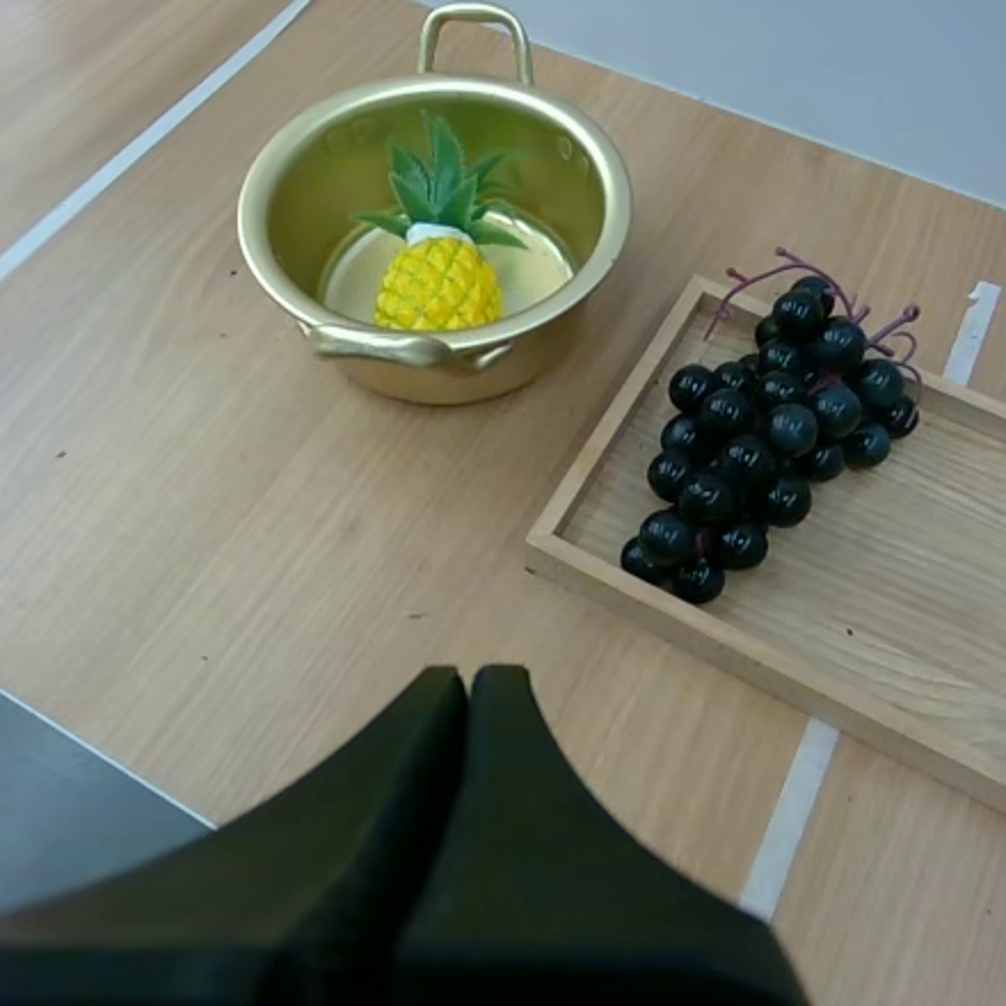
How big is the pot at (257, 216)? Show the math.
Physical span ≈ 16.0 cm
Edges: (343, 95), (552, 361)
Apparent span = √((552 - 343)² + (361 - 95)²) = 338 px
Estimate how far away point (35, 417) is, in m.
0.40
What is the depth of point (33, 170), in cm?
48.3
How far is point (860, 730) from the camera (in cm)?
32.9
